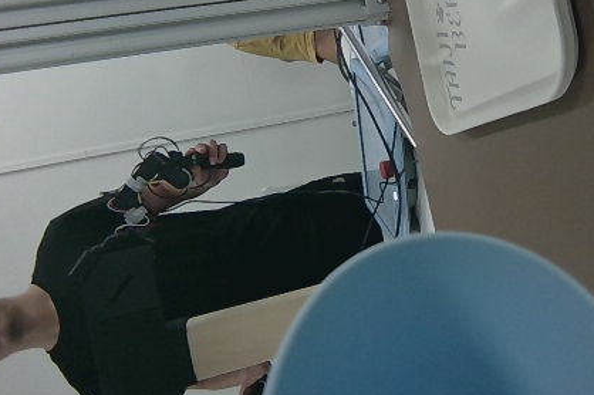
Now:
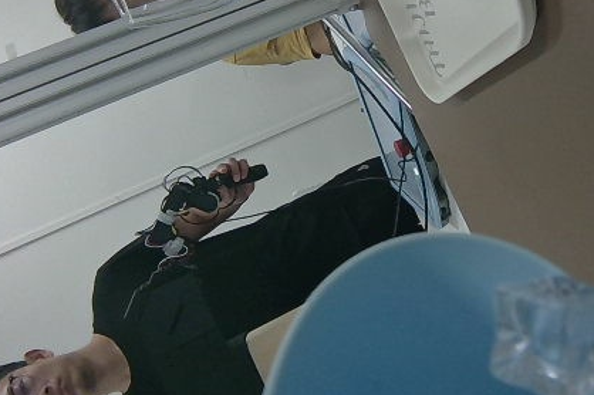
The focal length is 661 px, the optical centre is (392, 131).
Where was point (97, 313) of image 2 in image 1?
[40, 264]
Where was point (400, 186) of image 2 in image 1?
[375, 207]
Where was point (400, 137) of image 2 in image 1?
[387, 158]
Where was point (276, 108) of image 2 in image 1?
[266, 102]
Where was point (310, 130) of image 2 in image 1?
[294, 130]
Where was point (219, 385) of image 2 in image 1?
[148, 365]
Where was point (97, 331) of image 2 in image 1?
[35, 282]
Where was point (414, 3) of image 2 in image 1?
[446, 32]
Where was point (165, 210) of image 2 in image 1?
[135, 177]
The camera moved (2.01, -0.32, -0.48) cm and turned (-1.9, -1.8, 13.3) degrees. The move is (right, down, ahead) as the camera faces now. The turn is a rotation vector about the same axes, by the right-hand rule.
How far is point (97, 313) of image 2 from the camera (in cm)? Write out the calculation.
In image 1: (40, 264)
Lens distortion: small
Without the rotation = (40, 264) rotated by (1.9, 1.8, -13.3) degrees = (105, 313)
Shift in x = 105 - 97 = 8 px, too small to triangulate
Depth by eye ≈ 156.8 cm
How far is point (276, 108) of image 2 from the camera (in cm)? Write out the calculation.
In image 1: (266, 102)
Lens distortion: small
Without the rotation = (266, 102) rotated by (1.9, 1.8, -13.3) degrees = (281, 108)
Shift in x = 281 - 276 = 5 px, too small to triangulate
Depth by eye ≈ 242.0 cm
